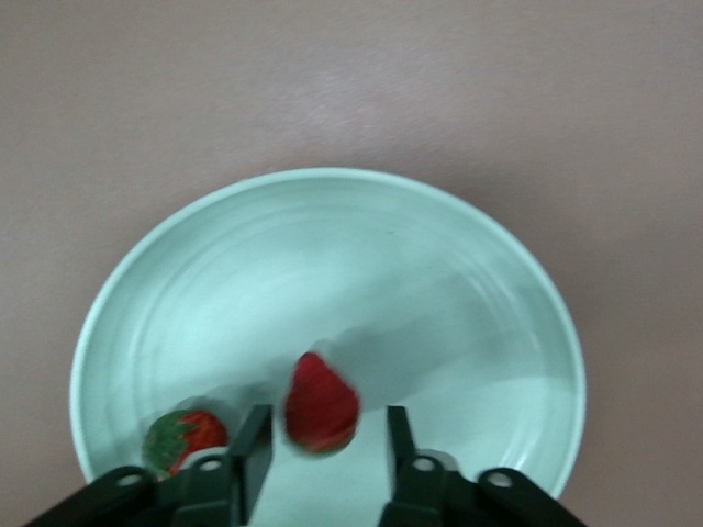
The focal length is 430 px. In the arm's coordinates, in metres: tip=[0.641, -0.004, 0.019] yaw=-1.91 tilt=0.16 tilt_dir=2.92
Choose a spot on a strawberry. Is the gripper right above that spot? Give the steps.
Strawberry: at (323, 406)
Spot straight below the gripper: (328, 429)
Error right in the image ≈ -0.001 m
Error up in the image ≈ 0.015 m
Image right, in the arm's axes = (cos(yaw), sin(yaw)) = (cos(-1.91), sin(-1.91)) = (-0.333, -0.943)
Image up, in the arm's axes = (-sin(yaw), cos(yaw)) = (0.943, -0.333)
Move = error right * image right + error up * image up = -0.001 * (-0.333, -0.943) + 0.015 * (0.943, -0.333) = (0.014, -0.004) m
New position = tip + move = (0.641, -0.004) + (0.014, -0.004) = (0.655, -0.008) m
Length of the move = sqrt(0.014^2 + (-0.004)^2) = 0.015 m
Lined up (within 0.02 m)? 0.015 < 0.02, so yes
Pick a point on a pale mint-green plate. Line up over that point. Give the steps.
Pale mint-green plate: at (371, 268)
Spot straight below the gripper: (328, 429)
Error right in the image ≈ 0.019 m
Error up in the image ≈ 0.059 m
Image right, in the arm's axes = (cos(yaw), sin(yaw)) = (cos(-1.91), sin(-1.91)) = (-0.333, -0.943)
Image up, in the arm's axes = (-sin(yaw), cos(yaw)) = (0.943, -0.333)
Move = error right * image right + error up * image up = 0.019 * (-0.333, -0.943) + 0.059 * (0.943, -0.333) = (0.049, -0.038) m
New position = tip + move = (0.641, -0.004) + (0.049, -0.038) = (0.690, -0.042) m
Length of the move = sqrt(0.049^2 + (-0.038)^2) = 0.062 m
Lined up before moving (within 0.02 m)? 0.062 >= 0.02, so no
